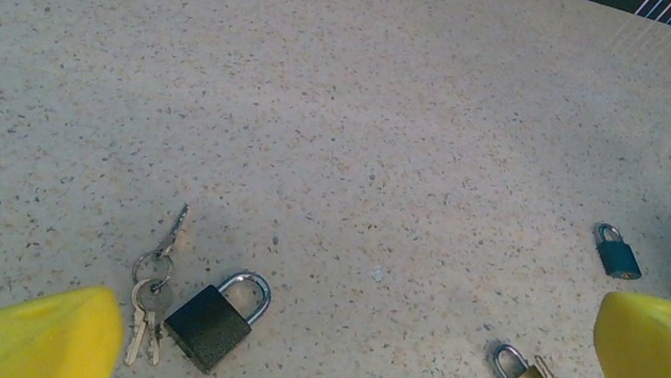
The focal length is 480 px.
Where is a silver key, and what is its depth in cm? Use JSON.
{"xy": [155, 302], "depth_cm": 23.5}
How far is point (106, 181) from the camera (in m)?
0.269
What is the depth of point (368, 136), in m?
0.353
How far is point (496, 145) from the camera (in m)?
0.392
